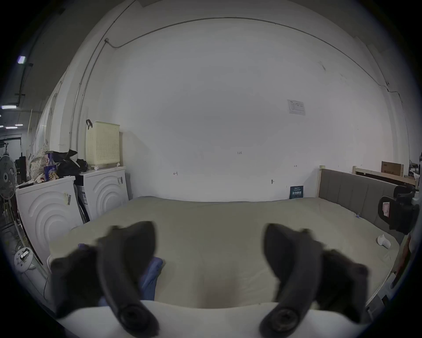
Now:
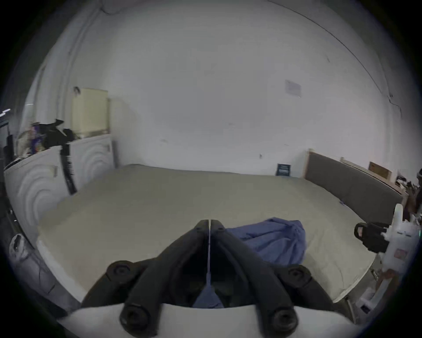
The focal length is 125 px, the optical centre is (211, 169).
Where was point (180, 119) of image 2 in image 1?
[190, 151]
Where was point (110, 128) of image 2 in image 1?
[122, 161]
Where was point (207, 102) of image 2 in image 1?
[214, 133]
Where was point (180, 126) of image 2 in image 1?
[190, 159]
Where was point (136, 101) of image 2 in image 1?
[146, 135]
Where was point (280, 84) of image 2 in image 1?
[282, 105]
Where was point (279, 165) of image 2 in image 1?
[292, 187]
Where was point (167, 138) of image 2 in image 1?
[178, 171]
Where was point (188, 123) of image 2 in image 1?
[197, 155]
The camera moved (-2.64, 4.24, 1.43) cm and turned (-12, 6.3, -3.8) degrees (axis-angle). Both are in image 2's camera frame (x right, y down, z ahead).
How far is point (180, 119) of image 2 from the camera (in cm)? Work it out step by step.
Match in image 1: (190, 151)
Lens distortion: small
Without the rotation = (190, 151) rotated by (12, -6.3, 3.8) degrees = (176, 120)
Disparity in x = 176 - 180 = -4 px, too small to triangulate
Depth by eye: about 110.0 cm
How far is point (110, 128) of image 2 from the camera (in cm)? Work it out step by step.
Match in image 1: (122, 161)
Lens distortion: too large to triangulate
Depth by eye: about 110.6 cm
